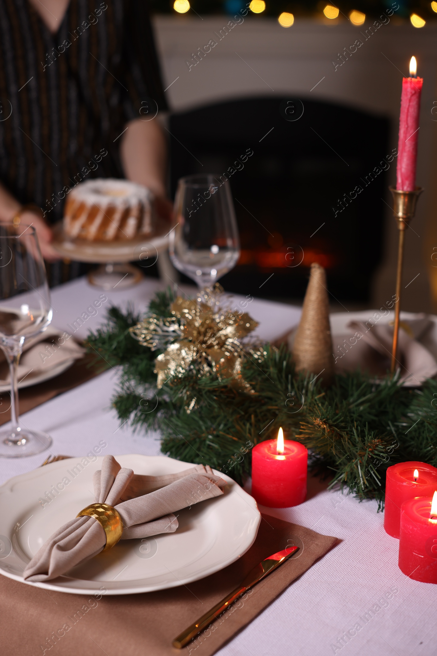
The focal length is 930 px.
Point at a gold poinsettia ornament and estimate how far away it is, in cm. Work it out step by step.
Pixel: (196, 341)
Edge pixels: (131, 332), (241, 347)
Span in the image = sqrt((241 - 131)**2 + (347 - 332)**2) = 111 px
True span ~ 15.4 cm
Depth = focal length * true span / span in the image = 930 * 15.4 / 111 = 129.0 cm
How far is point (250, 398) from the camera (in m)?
1.25
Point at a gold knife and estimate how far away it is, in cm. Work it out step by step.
Pixel: (234, 594)
Edge pixels: (174, 646), (297, 546)
Span in the image = sqrt((297 - 174)**2 + (646 - 546)**2) = 159 px
True span ~ 16.8 cm
Depth = focal length * true span / span in the image = 930 * 16.8 / 159 = 98.3 cm
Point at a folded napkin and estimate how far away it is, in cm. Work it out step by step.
Pixel: (129, 510)
Edge pixels: (23, 575), (209, 469)
Span in the image = sqrt((209 - 23)**2 + (575 - 469)**2) = 214 px
True span ~ 23.8 cm
Depth = focal length * true span / span in the image = 930 * 23.8 / 214 = 103.4 cm
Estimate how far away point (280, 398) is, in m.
1.22
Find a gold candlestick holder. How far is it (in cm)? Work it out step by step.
Pixel: (403, 222)
Edge pixels: (392, 372), (406, 192)
Span in the image = sqrt((406 - 392)**2 + (372 - 192)**2) = 181 px
True span ~ 23.6 cm
Depth = focal length * true span / span in the image = 930 * 23.6 / 181 = 121.3 cm
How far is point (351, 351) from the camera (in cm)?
141.5
